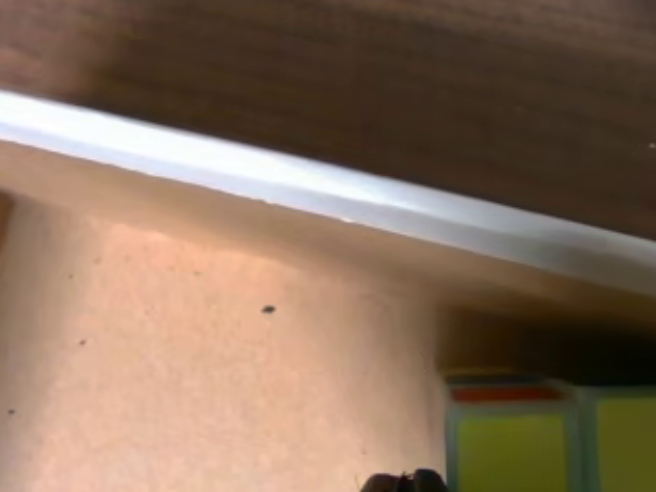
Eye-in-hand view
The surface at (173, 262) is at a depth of one hundred sixty-two millimetres.
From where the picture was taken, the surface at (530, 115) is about one hundred fifty-six millimetres away.
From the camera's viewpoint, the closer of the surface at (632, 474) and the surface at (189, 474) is the surface at (632, 474).
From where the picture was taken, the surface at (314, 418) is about one hundred fifty-two millimetres away.
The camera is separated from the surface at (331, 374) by one hundred fifty-three millimetres.
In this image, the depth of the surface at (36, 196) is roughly one hundred fifty-seven millimetres.
